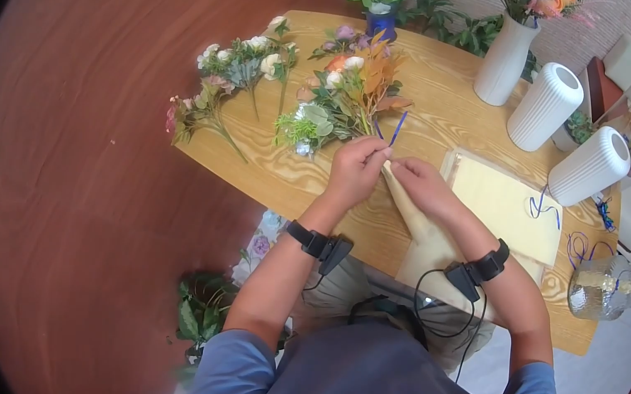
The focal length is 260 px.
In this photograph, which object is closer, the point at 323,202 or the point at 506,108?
the point at 323,202

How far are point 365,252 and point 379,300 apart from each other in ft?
0.955

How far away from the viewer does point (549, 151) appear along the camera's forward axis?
38.6 cm

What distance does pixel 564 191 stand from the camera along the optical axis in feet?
1.085

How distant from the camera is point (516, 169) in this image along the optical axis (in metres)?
0.400

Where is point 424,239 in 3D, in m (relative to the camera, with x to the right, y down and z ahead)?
(0.169, 0.067, 0.371)

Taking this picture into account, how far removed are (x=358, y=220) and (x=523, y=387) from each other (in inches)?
15.01

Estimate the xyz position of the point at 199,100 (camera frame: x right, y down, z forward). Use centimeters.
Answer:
(-32.2, -25.6, 60.9)

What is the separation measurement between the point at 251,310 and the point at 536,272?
50.1cm

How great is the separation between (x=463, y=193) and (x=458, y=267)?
6.31 inches

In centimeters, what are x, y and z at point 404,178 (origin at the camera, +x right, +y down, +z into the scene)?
(13.1, -2.7, 36.3)

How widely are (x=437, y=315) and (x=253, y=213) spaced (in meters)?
0.936

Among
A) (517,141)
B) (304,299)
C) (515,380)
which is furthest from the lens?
(304,299)

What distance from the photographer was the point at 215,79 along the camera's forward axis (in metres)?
0.556

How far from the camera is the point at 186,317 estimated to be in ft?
2.775

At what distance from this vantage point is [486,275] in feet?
0.941

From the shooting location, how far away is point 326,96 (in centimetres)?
40.0

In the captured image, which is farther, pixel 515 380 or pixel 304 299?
pixel 304 299

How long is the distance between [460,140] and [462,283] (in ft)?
0.954

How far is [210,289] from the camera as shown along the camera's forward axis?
3.505ft

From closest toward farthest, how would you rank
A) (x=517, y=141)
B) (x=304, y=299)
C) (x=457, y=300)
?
1. (x=457, y=300)
2. (x=517, y=141)
3. (x=304, y=299)

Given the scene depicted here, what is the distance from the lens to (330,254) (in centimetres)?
39.9
